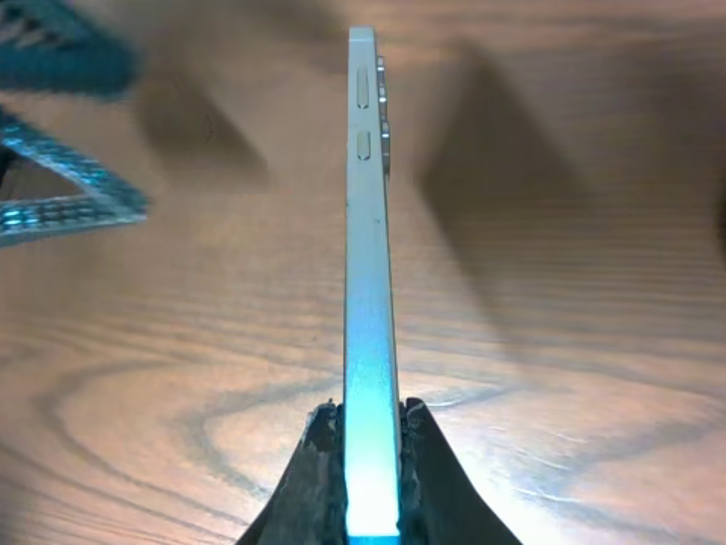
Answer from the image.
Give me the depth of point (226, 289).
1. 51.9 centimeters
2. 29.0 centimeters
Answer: 2.
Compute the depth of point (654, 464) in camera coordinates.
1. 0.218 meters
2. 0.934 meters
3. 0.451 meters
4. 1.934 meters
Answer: 1.
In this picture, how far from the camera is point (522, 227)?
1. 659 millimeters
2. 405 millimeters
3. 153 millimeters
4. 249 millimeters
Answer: 4.
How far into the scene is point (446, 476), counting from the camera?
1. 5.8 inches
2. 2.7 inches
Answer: 2.
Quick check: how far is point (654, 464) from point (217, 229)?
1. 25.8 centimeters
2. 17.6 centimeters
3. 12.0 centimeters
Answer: 1.
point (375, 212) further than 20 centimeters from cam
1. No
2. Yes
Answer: 1.
